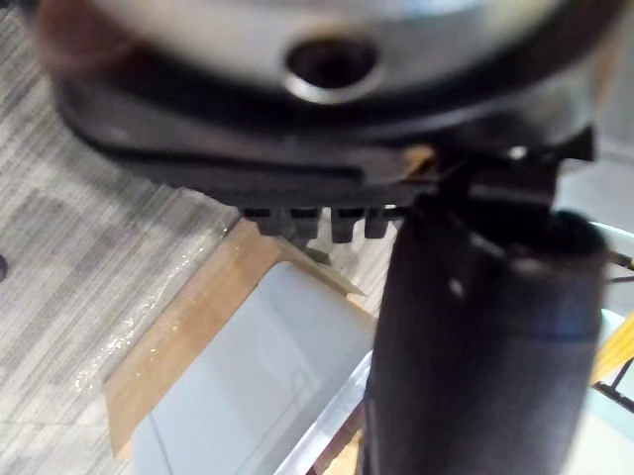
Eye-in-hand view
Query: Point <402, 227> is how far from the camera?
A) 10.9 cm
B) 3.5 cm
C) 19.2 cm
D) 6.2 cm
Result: D
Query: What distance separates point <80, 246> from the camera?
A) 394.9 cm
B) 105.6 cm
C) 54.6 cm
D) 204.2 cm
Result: C
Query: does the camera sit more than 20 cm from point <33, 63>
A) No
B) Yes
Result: B
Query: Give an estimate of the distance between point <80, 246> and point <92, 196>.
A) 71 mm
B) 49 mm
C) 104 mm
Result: C
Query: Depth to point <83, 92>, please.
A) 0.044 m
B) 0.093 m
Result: A
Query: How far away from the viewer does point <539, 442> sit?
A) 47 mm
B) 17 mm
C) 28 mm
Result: A
